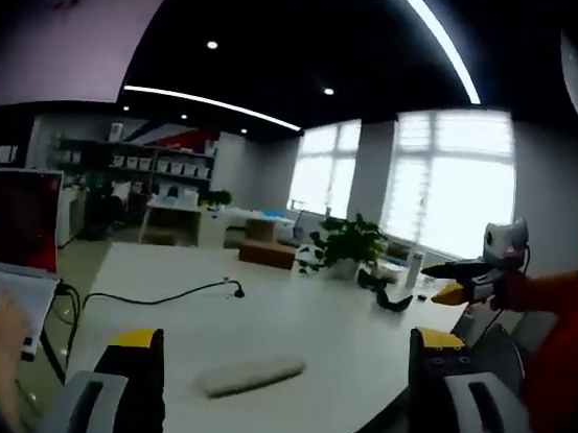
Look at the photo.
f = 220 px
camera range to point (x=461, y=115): 203 cm.
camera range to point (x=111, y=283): 55 cm.
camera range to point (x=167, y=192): 502 cm.
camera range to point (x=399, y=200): 278 cm.
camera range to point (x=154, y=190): 489 cm.
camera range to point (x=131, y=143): 442 cm.
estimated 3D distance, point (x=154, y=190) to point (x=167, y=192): 39 cm.
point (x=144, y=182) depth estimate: 475 cm.
